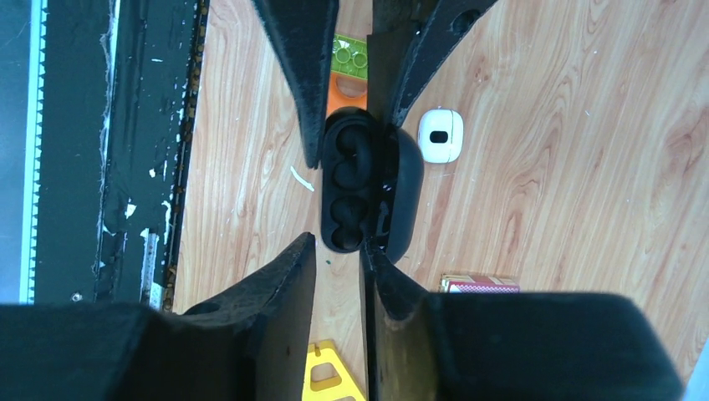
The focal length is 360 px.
From the lens, pixel column 458, row 266 is about 418 mm away.
The segment joining pixel column 458, row 266 and pixel column 269, row 54 has a length of 307 mm.
For pixel column 269, row 54 versus pixel column 585, row 281, the deeper object is pixel column 585, row 281.
Relative to the camera, pixel column 17, row 74 sits at a depth of 311 mm.
Pixel column 113, row 62 is at a depth of 319 mm.
The distance of pixel column 113, row 62 from pixel column 585, row 281 is about 574 mm.
The camera sees pixel column 355, row 85 at a depth of 357 mm.
